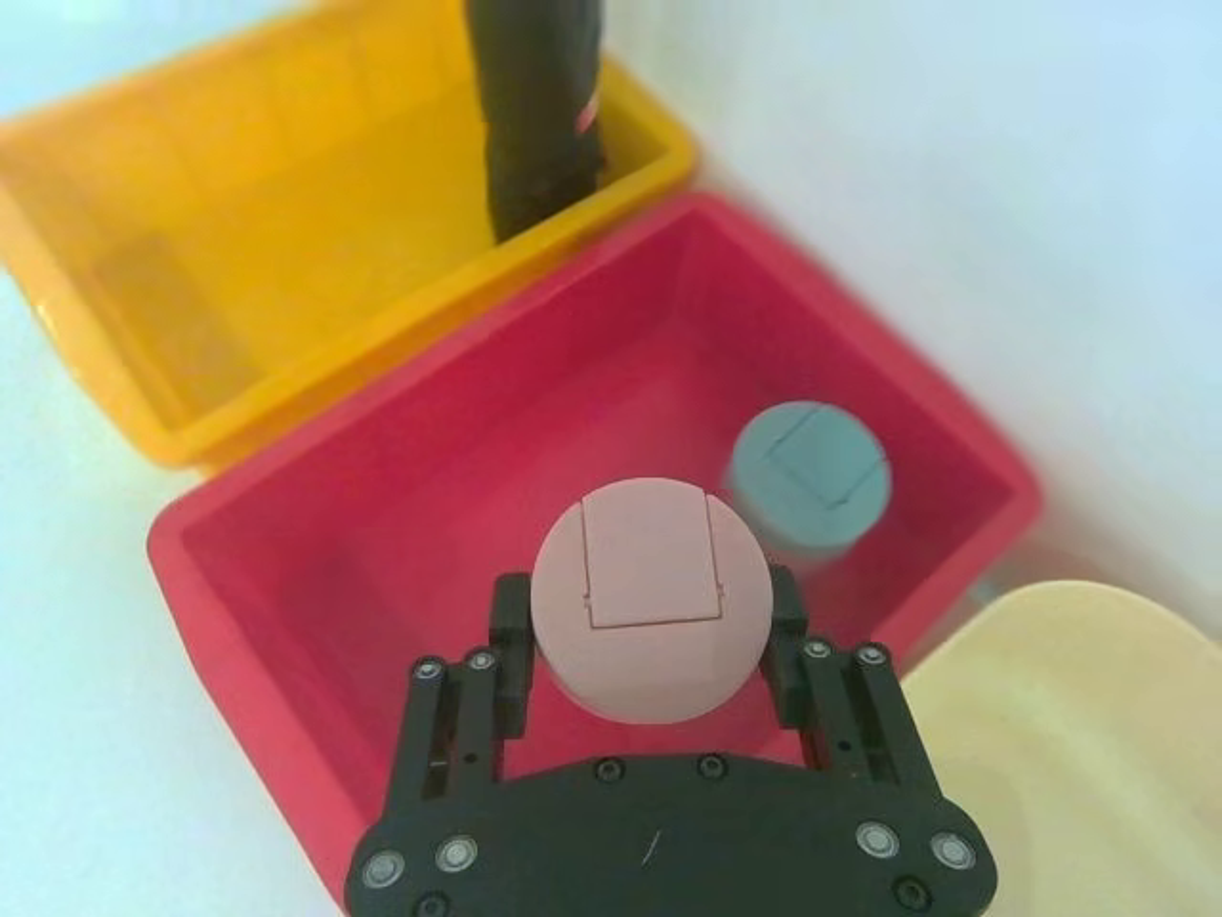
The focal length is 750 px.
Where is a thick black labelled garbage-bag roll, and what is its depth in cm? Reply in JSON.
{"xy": [537, 46], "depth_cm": 24.0}
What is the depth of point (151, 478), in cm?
30.5
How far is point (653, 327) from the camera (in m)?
0.345
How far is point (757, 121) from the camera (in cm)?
28.5
